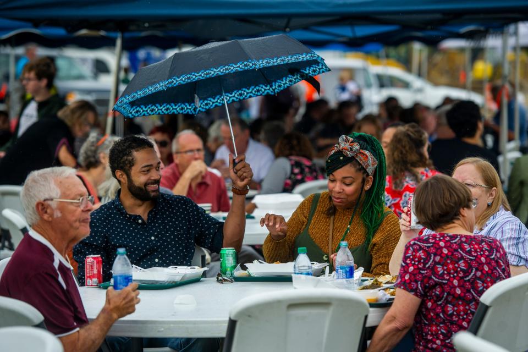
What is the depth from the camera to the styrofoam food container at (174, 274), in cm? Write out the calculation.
Edges: (132, 274), (202, 274)
Actual size across the view ≈ 33.4 cm
Apparent size = 202 − 132 = 70 px
Focal length ≈ 1410 px
Distance from the camera = focal length × actual size ÷ apparent size = 1410 × 33.4 ÷ 70 = 672.8 cm
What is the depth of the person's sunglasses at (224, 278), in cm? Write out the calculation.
Edges: (216, 276), (232, 282)
Actual size across the view ≈ 8.6 cm
Apparent size = √((232 − 216)² + (282 − 276)²) = 17 px
Distance from the camera = focal length × actual size ÷ apparent size = 1410 × 8.6 ÷ 17 = 713.3 cm
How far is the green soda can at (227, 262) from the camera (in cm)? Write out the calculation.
Edges: (228, 247), (228, 277)
Actual size across the view ≈ 15.0 cm
Apparent size = 277 − 247 = 30 px
Distance from the camera = focal length × actual size ÷ apparent size = 1410 × 15.0 ÷ 30 = 705.0 cm
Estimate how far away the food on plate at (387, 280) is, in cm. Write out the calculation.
Edges: (376, 278), (396, 277)
Actual size across the view ≈ 9.5 cm
Apparent size = √((396 − 376)² + (278 − 277)²) = 20 px
Distance from the camera = focal length × actual size ÷ apparent size = 1410 × 9.5 ÷ 20 = 669.8 cm
